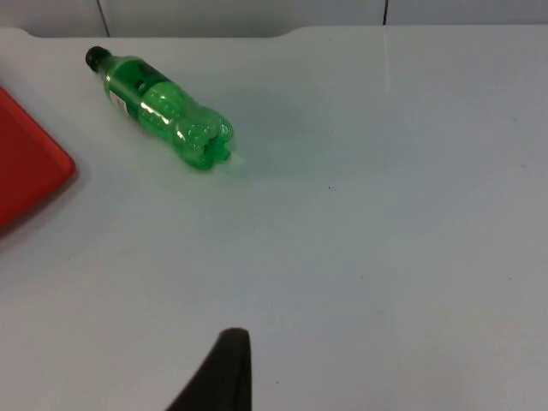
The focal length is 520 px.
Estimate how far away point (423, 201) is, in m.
0.51
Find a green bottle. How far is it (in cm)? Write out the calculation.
Position in the image: (199, 133)
Opposite edges: (142, 126), (173, 83)
Size in the image = sqrt((173 - 142)^2 + (126 - 83)^2) = 53 px
Physical size ≈ 5.7 cm
Depth = focal length * physical size / size in the image = 520 * 5.7 / 53 = 55.9 cm
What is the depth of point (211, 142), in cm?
53.0
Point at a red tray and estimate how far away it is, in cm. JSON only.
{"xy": [35, 166], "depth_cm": 56.8}
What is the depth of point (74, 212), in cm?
52.6
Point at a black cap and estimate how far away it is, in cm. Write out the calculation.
Position in the image: (96, 53)
Opposite edges: (89, 65), (102, 48)
Size in the image = sqrt((102 - 89)^2 + (65 - 48)^2) = 21 px
Physical size ≈ 2.7 cm
Depth = focal length * physical size / size in the image = 520 * 2.7 / 21 = 66.9 cm
